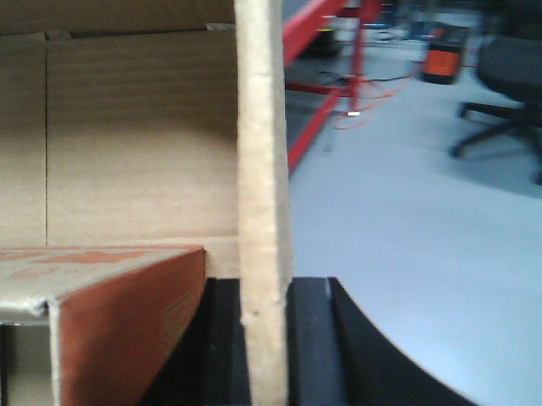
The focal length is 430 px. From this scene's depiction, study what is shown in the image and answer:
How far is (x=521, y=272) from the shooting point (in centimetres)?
145.2

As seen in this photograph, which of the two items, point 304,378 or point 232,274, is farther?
point 232,274

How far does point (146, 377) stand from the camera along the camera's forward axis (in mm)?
170

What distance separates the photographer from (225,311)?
0.304 feet

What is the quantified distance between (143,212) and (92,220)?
34 mm

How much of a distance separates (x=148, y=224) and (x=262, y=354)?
0.200 metres

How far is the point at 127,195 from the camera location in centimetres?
26.9

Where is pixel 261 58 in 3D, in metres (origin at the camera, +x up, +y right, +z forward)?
(0.031, -0.002, 0.092)

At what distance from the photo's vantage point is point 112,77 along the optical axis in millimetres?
274

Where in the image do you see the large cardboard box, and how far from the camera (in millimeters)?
[133, 153], 270 millimeters

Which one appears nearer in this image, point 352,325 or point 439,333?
point 352,325

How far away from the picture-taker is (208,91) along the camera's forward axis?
0.874 feet

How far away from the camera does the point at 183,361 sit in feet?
0.261

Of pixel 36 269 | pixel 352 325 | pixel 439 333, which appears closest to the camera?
pixel 352 325

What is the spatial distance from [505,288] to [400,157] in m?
0.755

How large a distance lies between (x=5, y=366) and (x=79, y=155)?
139 millimetres

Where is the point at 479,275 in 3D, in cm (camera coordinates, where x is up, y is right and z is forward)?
(-24.2, 69.5, 145.8)

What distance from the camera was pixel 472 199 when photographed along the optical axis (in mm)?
1726
